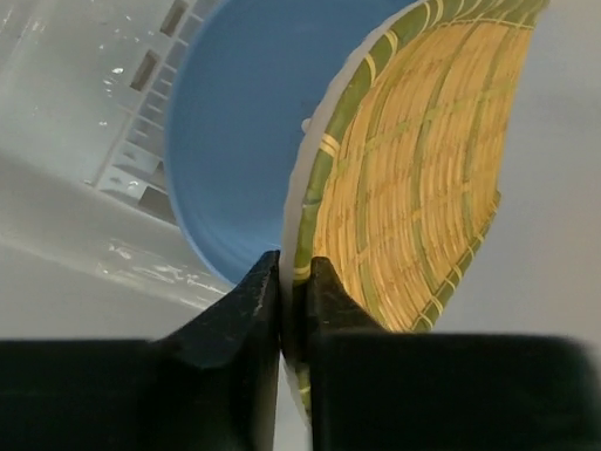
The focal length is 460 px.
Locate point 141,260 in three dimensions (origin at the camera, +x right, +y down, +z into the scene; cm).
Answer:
(-9.4, 2.1, 27.6)

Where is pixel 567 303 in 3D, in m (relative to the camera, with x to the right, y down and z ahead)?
(0.165, 0.048, 0.278)

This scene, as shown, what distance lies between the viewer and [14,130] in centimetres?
22.4

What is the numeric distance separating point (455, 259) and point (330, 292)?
6.59 inches

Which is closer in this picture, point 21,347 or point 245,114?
point 21,347

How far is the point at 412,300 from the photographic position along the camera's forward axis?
0.23 meters

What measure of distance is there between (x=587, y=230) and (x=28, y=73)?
0.33m

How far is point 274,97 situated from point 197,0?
0.211 feet

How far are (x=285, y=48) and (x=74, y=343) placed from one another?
244 millimetres

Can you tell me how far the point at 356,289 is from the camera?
7.70 inches

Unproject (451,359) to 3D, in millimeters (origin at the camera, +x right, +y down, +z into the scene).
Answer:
(11, 10, 34)

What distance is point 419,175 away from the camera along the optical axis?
0.22 metres

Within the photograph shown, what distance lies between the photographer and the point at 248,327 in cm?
8.7

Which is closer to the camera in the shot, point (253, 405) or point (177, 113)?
point (253, 405)

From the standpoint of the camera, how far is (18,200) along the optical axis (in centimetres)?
23.6

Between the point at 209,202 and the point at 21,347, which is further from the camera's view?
the point at 209,202

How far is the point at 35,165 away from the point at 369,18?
19.3 centimetres

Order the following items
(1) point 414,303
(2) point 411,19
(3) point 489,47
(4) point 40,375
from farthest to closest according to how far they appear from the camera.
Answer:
(1) point 414,303 > (3) point 489,47 > (2) point 411,19 > (4) point 40,375

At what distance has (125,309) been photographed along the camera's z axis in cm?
29.0

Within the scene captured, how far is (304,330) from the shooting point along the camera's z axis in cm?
12.3

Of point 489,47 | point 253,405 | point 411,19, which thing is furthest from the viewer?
point 489,47

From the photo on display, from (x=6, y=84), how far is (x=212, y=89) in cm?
9.7

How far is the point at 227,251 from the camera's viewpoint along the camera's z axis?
27.8 centimetres
